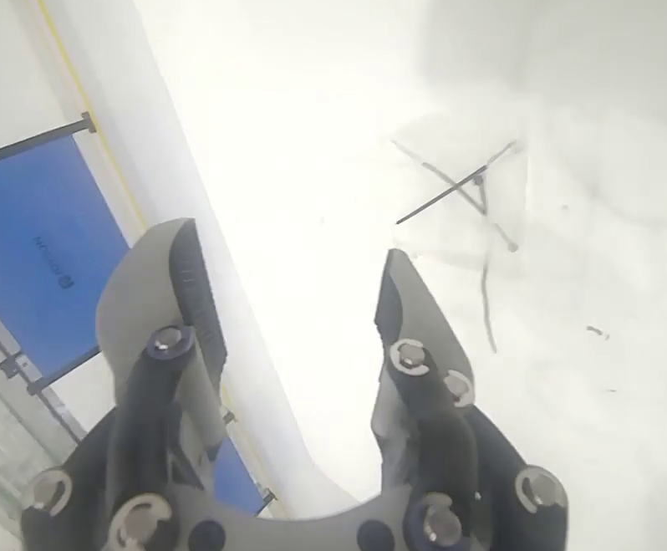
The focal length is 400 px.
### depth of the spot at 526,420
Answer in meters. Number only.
0.31

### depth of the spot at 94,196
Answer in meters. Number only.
2.70

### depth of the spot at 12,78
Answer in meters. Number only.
2.19

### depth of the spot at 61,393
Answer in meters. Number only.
2.77

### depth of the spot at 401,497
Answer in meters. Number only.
0.07

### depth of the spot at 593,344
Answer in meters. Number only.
0.24

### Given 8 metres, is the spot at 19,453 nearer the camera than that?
yep

